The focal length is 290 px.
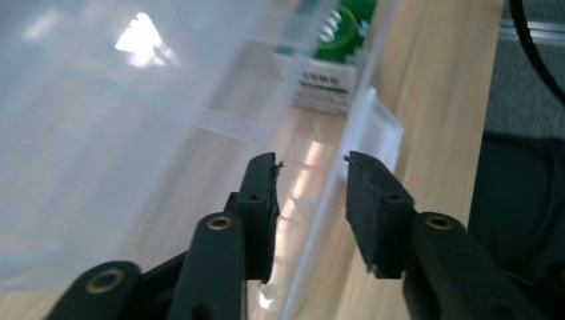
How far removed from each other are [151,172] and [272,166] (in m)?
0.27

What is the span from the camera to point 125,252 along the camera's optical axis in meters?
0.29

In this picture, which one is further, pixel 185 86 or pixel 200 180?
pixel 185 86

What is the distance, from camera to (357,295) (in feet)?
0.77

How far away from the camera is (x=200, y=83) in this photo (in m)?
0.37

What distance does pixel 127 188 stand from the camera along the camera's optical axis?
0.32 metres

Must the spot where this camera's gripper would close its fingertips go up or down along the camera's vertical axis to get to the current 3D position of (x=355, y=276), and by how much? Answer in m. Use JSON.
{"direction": "down", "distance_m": 0.092}

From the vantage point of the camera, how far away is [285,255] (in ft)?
0.86

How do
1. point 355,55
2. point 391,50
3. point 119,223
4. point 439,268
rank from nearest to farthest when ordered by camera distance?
1. point 439,268
2. point 355,55
3. point 119,223
4. point 391,50

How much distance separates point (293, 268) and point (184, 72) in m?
0.28

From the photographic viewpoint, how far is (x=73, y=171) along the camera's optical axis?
342 millimetres

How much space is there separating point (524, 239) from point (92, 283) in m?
0.37

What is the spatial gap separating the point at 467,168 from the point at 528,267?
11.9 cm

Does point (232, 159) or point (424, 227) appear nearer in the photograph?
point (424, 227)

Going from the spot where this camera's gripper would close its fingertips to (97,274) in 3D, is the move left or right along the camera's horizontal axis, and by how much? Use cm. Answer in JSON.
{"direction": "left", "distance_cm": 4.8}

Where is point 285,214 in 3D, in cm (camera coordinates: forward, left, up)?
(27.7, -0.4, -5.2)

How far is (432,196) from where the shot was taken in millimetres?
258

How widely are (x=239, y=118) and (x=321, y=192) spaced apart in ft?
0.43

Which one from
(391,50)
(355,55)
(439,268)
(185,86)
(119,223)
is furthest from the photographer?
(185,86)

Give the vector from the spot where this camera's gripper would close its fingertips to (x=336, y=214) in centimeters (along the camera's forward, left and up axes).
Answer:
(15.6, -4.1, -4.4)

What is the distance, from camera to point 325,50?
0.25m

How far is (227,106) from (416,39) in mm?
236

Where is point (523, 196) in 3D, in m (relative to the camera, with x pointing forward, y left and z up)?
(0.302, -0.255, -0.039)

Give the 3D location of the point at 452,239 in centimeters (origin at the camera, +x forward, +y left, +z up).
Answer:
(6.4, -3.8, -1.8)

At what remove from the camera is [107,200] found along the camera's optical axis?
1.051ft

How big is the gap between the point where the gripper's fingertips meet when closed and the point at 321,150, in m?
0.19

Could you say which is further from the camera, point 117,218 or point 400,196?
point 117,218
